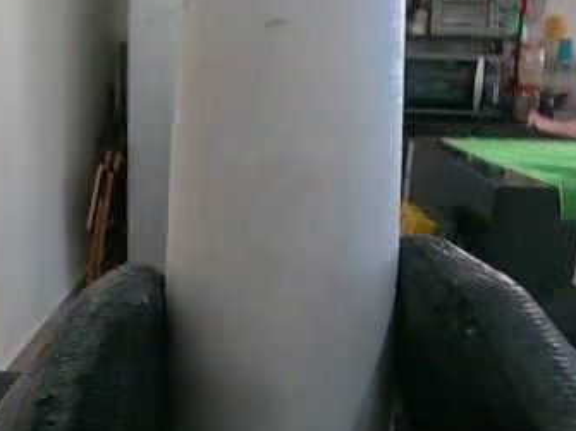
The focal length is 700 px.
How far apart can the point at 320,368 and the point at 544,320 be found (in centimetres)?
2.5

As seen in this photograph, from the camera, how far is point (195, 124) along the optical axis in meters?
0.084

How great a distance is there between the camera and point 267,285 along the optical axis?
81mm

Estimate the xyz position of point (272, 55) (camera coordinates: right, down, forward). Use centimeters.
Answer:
(-0.2, -1.8, 7.9)

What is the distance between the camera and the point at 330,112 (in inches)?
3.17

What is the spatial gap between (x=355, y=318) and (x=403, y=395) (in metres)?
0.013

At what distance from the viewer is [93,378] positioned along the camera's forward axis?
6.8 cm

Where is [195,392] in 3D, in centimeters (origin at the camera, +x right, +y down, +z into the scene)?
(-1.1, 2.2, 8.5)

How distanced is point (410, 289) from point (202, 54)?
0.038 m

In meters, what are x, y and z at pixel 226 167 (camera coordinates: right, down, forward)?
(-0.007, -0.006, 0.081)

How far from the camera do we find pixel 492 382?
0.068 meters

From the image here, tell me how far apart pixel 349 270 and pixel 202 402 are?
0.94 inches

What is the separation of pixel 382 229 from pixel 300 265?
11 mm

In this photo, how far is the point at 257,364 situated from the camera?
81mm

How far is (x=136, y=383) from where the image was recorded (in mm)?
73

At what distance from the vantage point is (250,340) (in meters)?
0.081

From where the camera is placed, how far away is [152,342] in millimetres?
81
